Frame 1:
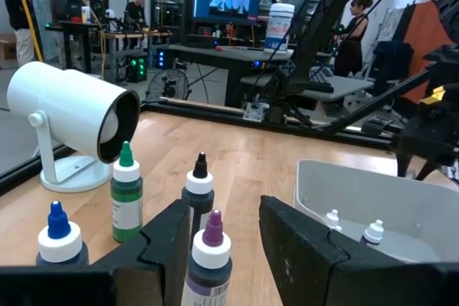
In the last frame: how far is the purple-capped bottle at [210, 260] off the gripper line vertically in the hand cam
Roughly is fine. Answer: down: 3 inches
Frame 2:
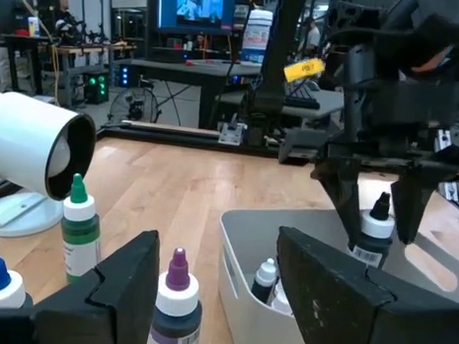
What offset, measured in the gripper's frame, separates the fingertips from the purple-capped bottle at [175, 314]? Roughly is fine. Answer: left: 1 inch / down: 3 inches / forward: 2 inches
